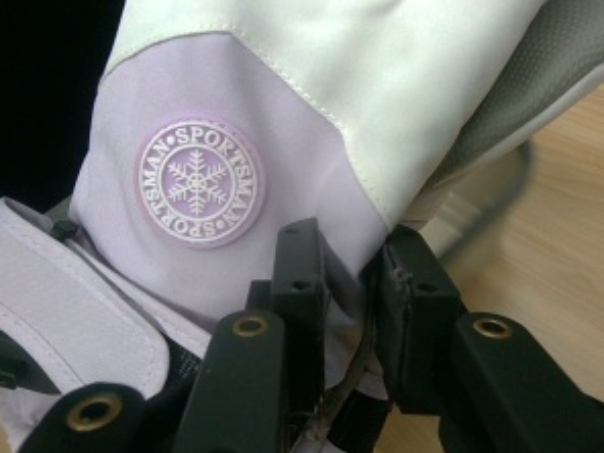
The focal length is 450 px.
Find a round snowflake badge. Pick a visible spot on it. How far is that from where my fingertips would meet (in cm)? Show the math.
Where the fingertips would meet: pixel (336, 264), depth ~ 11.2 cm
Round snowflake badge: pixel (198, 170), depth ~ 9.4 cm
Ahead = object depth - fingertip depth = 9.4 - 11.2 = -1.8 cm
Right of the fingertips ~ -3.0 cm
Down from the fingertips ~ -2.1 cm
Total distance = sqrt(ahead**2 + right**2 + down**2) = sqrt((-1.8)**2 + (-3.0)**2 + (-2.1)**2) = 4.1 cm
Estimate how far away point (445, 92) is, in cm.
8.6
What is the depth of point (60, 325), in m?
0.114
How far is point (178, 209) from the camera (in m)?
0.096
